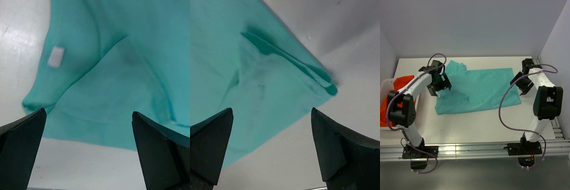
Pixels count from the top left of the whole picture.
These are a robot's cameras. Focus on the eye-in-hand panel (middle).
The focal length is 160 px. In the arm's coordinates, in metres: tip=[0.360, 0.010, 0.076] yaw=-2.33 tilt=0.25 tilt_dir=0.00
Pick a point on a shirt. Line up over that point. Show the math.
Shirt: at (194, 56)
Going straight down, the gripper lands at: (282, 75)
Error right in the image ≈ -0.108 m
Error up in the image ≈ 0.017 m
Image right, in the arm's axes = (cos(yaw), sin(yaw)) = (cos(-2.33), sin(-2.33)) = (-0.688, -0.725)
Image up, in the arm's axes = (-sin(yaw), cos(yaw)) = (0.725, -0.688)
Move = error right × image right + error up × image up = -0.108 × (-0.688, -0.725) + 0.017 × (0.725, -0.688) = (0.087, 0.067) m
Target = tip + move = (0.360, 0.010) + (0.087, 0.067) = (0.447, 0.077) m
Distance to move = √(0.087² + 0.067²) = 0.110 m
Lined up before moving (within 0.02 m)? 0.110 ≥ 0.02, so no
